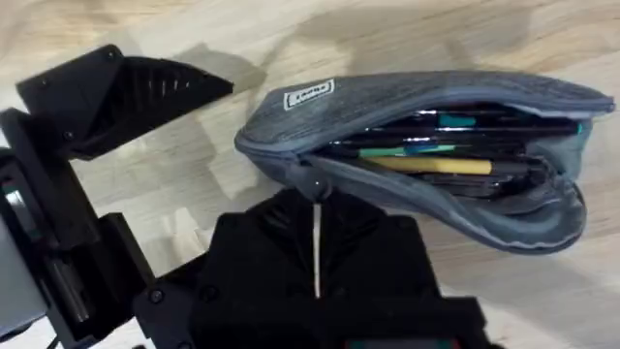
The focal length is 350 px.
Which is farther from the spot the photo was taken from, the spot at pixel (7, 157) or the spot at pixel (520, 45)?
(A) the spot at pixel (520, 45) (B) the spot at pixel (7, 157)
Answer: (A) the spot at pixel (520, 45)
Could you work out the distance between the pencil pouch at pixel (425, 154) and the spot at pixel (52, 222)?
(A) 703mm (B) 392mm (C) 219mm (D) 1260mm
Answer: (C) 219mm
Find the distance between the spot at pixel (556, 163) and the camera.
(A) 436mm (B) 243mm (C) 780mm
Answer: (B) 243mm
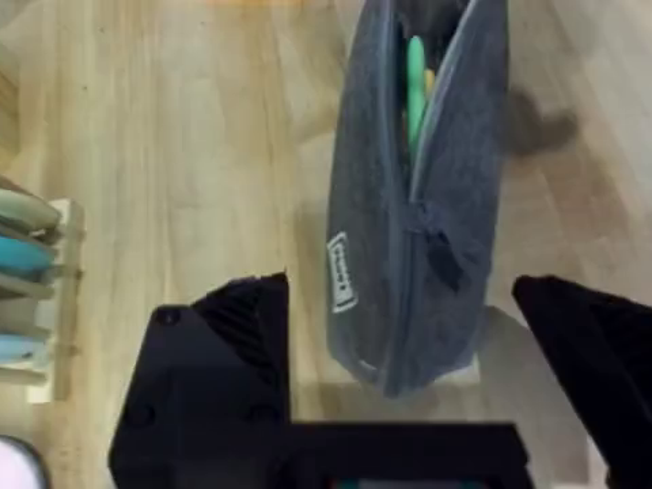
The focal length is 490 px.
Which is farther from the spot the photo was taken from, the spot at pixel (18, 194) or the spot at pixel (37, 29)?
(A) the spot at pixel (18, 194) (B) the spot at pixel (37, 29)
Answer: (B) the spot at pixel (37, 29)
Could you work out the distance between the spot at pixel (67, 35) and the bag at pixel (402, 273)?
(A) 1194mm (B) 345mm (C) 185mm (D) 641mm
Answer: (B) 345mm
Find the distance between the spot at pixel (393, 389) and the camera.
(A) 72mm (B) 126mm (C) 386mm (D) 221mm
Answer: (D) 221mm
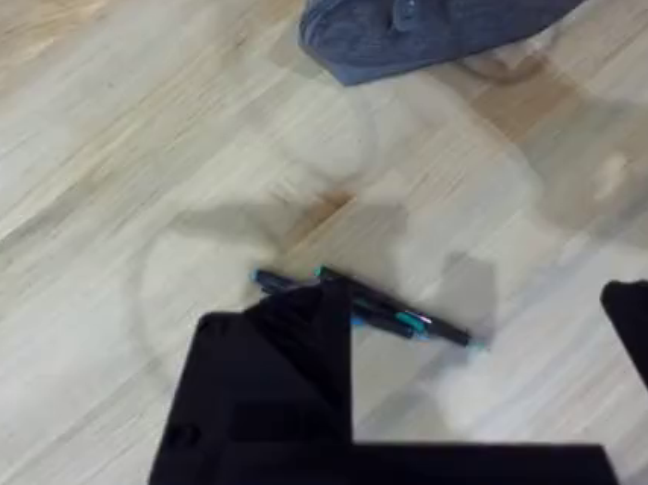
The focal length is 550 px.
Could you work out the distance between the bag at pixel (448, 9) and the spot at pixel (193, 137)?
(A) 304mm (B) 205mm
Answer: (B) 205mm
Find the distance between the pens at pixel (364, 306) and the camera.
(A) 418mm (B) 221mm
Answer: (A) 418mm
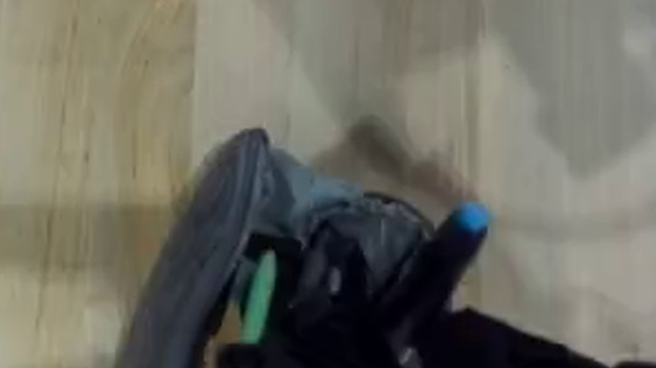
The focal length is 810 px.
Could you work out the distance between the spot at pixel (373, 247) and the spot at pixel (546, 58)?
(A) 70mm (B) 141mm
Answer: (B) 141mm
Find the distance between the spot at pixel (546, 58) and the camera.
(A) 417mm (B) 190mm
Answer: (A) 417mm
